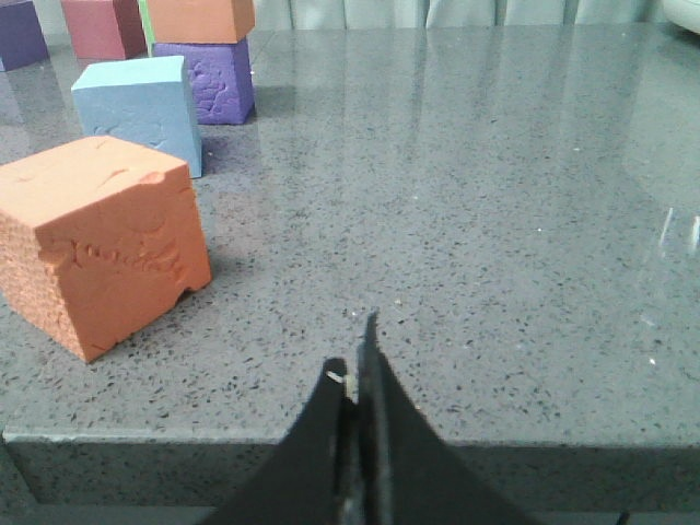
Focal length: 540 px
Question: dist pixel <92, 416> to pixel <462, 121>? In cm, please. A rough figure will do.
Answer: About 33 centimetres

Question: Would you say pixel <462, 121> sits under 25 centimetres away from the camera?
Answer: No

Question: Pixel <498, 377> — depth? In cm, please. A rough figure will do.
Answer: About 19 centimetres

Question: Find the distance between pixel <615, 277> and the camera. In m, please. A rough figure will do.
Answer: About 0.24 metres

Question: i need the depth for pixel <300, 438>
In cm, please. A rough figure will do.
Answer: About 8 centimetres

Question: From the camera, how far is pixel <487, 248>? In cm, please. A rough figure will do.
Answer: About 26 centimetres

